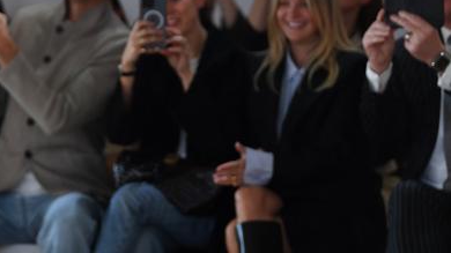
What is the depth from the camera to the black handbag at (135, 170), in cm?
889.1
